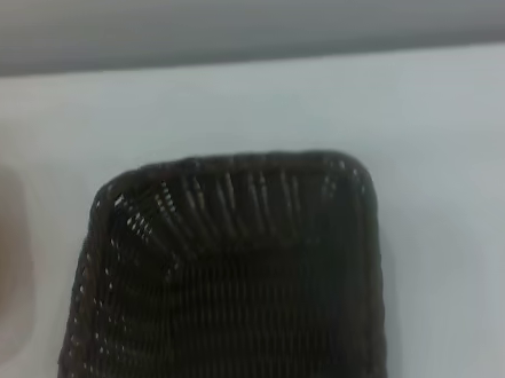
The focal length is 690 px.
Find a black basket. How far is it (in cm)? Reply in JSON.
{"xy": [228, 296], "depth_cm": 54.2}
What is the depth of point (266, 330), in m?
0.522
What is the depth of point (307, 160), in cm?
48.1
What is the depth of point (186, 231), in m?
0.550
